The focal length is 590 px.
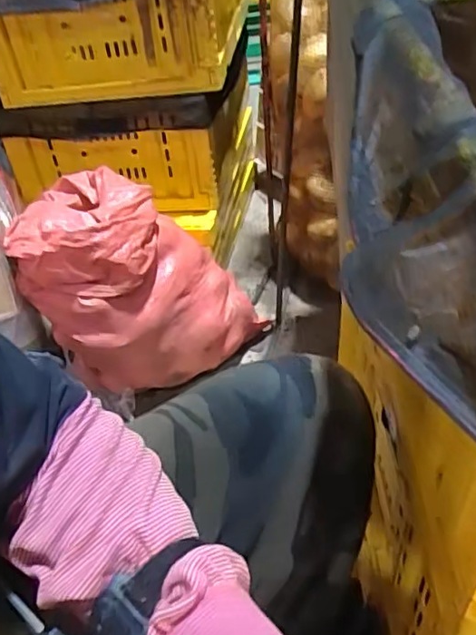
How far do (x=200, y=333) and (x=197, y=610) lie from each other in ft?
2.49

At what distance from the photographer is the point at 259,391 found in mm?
393

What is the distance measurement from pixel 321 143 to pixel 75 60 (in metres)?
0.46

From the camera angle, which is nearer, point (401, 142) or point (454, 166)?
point (454, 166)

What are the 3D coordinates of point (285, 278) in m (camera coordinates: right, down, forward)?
(0.101, -0.082, 1.282)

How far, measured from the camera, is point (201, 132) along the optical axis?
1.06 m

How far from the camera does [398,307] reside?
248 mm

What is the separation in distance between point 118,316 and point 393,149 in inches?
25.32

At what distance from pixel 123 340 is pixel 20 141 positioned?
489mm

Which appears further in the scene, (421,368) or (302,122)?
(302,122)

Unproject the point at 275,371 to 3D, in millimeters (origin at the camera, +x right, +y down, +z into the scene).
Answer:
(25, 37, 402)

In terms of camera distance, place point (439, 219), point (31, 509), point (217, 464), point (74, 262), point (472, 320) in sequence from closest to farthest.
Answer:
point (472, 320) < point (439, 219) < point (31, 509) < point (217, 464) < point (74, 262)

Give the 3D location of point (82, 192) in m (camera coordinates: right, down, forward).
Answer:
(-0.289, -0.231, 1.092)

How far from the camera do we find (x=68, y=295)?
89.5 cm

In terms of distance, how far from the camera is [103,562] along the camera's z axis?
0.969 ft

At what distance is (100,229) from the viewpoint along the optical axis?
0.84 m

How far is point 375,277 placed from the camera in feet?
0.85

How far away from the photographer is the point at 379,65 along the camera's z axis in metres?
0.38

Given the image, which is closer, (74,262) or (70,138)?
(74,262)

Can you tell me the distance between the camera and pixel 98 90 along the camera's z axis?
3.518 feet

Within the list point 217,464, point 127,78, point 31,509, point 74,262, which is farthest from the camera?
point 127,78

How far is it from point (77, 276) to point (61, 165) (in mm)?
423

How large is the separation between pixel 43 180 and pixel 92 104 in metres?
0.22
